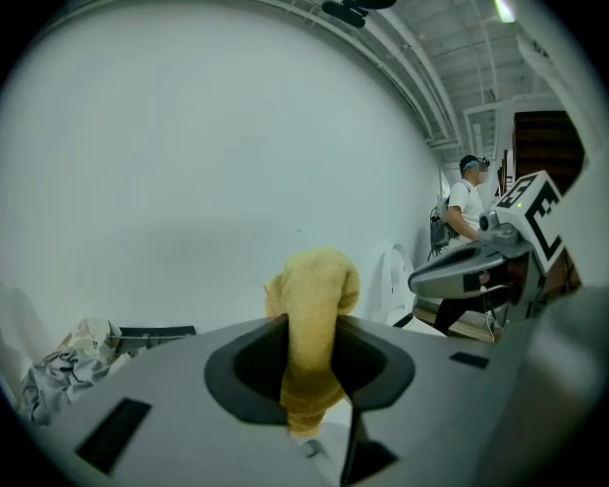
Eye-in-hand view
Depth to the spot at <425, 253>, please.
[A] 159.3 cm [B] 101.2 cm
[A]
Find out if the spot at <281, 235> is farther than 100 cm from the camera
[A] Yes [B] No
[B]
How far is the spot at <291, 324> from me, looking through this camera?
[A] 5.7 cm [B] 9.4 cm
[B]
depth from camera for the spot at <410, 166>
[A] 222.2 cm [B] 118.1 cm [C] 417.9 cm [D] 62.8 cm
[B]
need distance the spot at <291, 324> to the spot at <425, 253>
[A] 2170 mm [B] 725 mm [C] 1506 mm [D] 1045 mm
[A]
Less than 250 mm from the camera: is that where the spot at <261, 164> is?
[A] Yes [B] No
[B]
